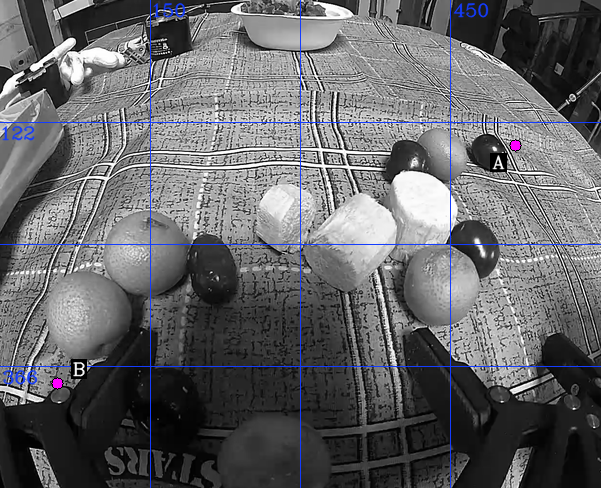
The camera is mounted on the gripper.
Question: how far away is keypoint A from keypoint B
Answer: Approx. 36.4 cm.

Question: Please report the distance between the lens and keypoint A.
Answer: Approx. 21.5 cm.

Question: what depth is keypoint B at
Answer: Approx. 8.3 cm.

